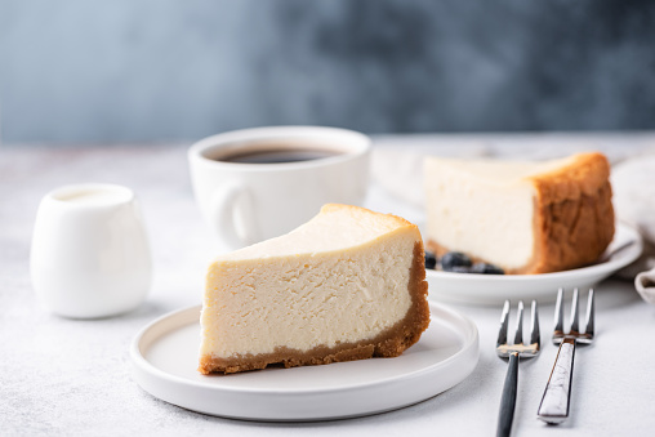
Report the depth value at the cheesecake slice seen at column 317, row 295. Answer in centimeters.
About 69.2 cm.
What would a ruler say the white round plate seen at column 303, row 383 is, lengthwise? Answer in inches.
About 6.2 in.
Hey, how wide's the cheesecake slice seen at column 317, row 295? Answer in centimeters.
About 6.6 cm.
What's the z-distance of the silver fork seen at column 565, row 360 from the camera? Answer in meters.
About 0.681 m.
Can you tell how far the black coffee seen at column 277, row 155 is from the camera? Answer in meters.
About 0.940 m.
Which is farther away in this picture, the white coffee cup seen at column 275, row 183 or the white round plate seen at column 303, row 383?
The white coffee cup.
